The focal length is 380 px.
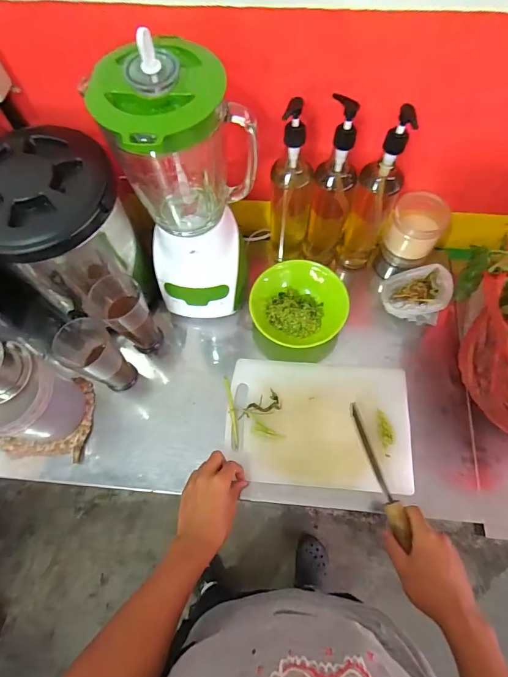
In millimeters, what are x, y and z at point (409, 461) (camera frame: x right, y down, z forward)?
(249, 197, 602)

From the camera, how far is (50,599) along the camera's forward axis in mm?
1194

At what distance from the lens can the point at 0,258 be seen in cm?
52.9

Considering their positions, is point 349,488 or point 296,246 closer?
point 349,488

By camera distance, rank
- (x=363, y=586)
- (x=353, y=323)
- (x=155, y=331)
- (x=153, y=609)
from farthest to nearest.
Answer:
1. (x=363, y=586)
2. (x=353, y=323)
3. (x=155, y=331)
4. (x=153, y=609)

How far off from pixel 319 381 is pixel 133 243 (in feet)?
1.269

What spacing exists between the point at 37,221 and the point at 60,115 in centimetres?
23.9

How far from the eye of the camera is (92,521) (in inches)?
50.49

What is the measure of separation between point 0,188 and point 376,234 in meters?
0.569

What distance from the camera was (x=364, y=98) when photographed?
0.516 m

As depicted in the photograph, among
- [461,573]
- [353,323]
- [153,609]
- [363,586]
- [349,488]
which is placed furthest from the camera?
[363,586]

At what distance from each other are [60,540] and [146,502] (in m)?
0.286

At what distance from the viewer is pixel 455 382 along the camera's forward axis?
66.2cm

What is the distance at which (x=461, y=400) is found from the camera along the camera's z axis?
0.643m

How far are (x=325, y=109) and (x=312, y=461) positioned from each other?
0.540 metres

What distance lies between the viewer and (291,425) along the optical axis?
0.644m

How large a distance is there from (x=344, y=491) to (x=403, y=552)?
0.421ft

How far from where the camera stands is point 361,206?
0.599 m

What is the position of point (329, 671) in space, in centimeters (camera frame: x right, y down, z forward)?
(6.5, 28.6, 32.3)

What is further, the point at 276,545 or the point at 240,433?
the point at 276,545

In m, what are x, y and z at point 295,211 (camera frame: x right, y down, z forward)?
(0.070, -0.215, 0.636)

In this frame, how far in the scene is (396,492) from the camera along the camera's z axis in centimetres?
58.1

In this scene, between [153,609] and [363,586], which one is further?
[363,586]
